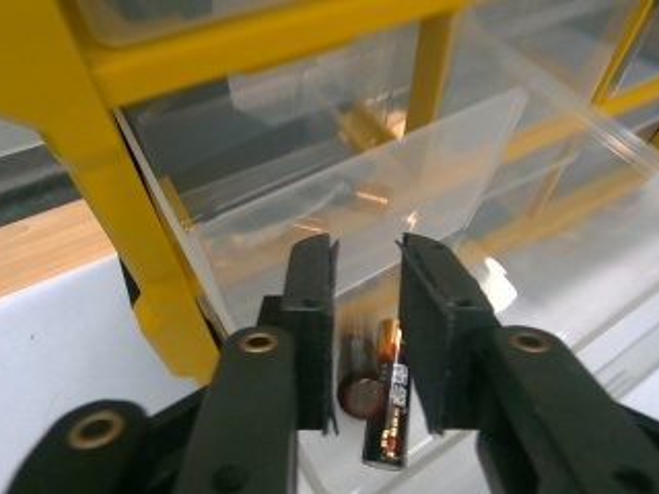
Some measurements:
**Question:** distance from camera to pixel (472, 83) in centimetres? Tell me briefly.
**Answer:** The distance from the camera to pixel (472, 83) is 16.7 cm.

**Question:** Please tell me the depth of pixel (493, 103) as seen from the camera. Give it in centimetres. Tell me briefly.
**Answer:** Pixel (493, 103) lies at roughly 13.8 cm from the camera.

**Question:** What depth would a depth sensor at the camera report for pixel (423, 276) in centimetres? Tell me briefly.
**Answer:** From the lens, pixel (423, 276) is about 8.7 cm away.

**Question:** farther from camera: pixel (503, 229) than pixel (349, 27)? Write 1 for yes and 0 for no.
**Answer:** 1

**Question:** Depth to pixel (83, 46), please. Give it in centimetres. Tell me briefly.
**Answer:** Pixel (83, 46) is at a depth of 10.6 cm.

